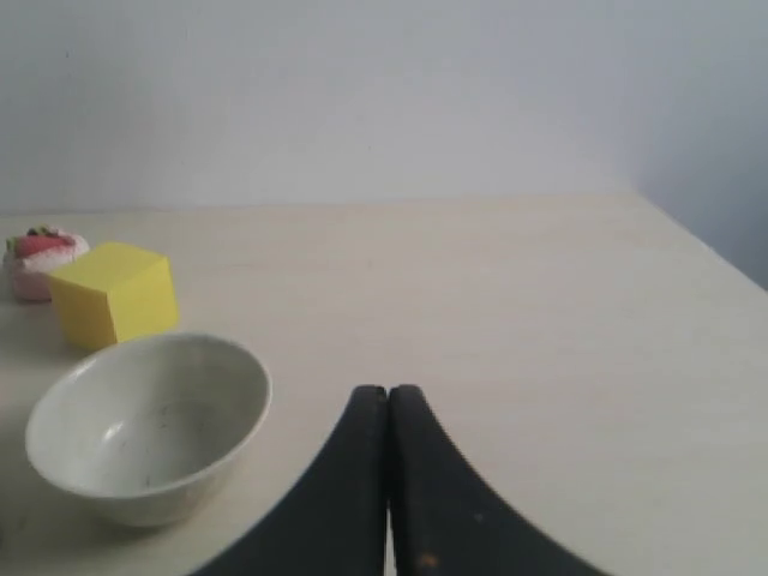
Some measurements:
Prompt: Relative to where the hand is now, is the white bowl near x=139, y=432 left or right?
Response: Left.

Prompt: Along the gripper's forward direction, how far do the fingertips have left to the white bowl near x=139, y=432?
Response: 20.6 cm.

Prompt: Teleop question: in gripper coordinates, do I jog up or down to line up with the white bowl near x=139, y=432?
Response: Down.

